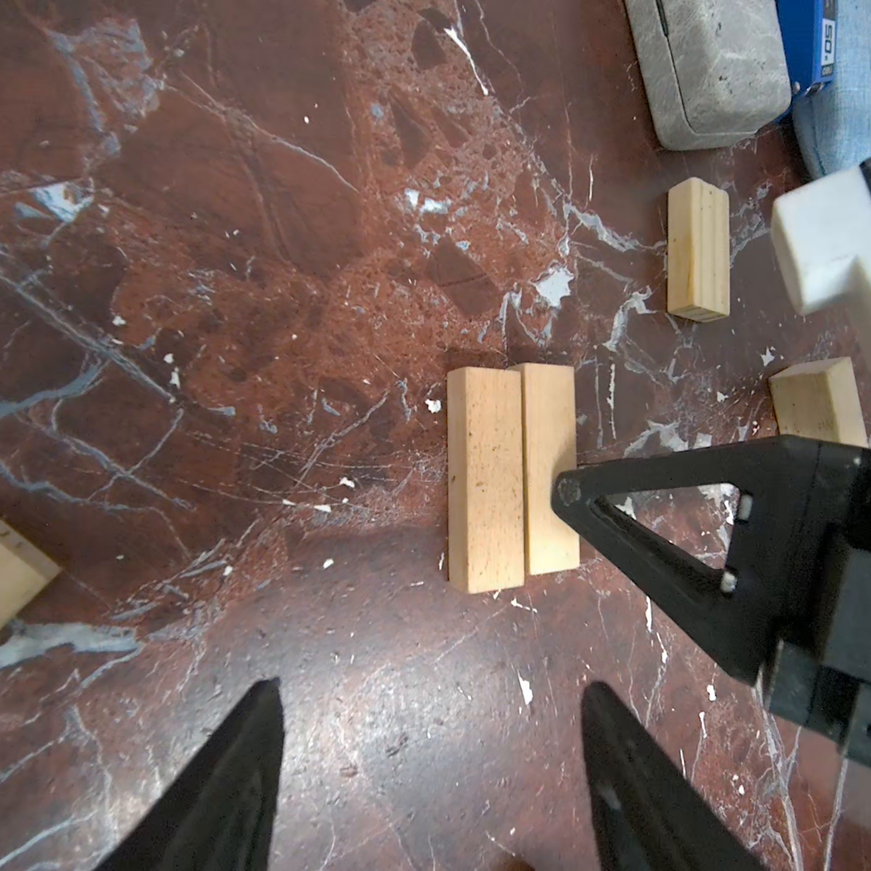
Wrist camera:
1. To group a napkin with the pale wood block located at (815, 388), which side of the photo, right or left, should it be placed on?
Right.
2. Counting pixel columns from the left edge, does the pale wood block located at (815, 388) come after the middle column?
Yes.
